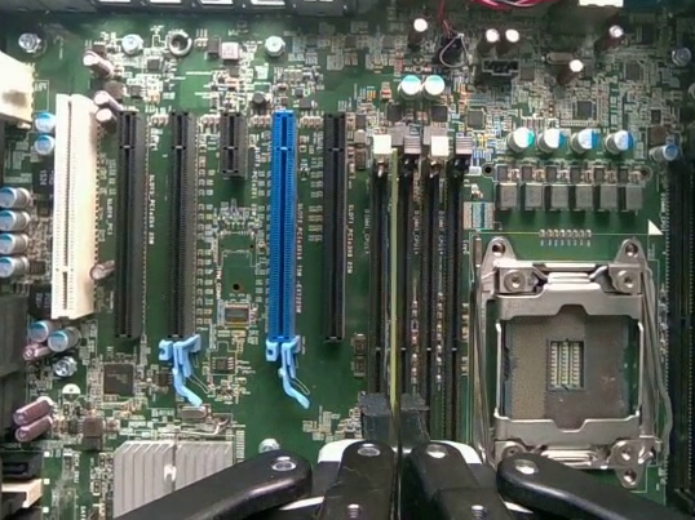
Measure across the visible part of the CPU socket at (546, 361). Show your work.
Actual span ≈ 7.8 cm
Opposite edges: (475, 360), (659, 363)
Span in the image = √((659 − 475)² + (363 − 360)²) = 184 px
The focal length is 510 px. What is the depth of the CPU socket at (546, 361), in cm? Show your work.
Distance from the camera = focal length × actual span / span in the image = 510 × 7.8 / 184 = 21.6 cm
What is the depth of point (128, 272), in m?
0.199
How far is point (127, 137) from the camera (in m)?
0.201
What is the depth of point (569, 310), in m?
0.209
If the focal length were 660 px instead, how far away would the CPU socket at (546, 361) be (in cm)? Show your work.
Distance from the camera = focal length × actual span / span in the image = 660 × 7.8 / 184 = 28.0 cm
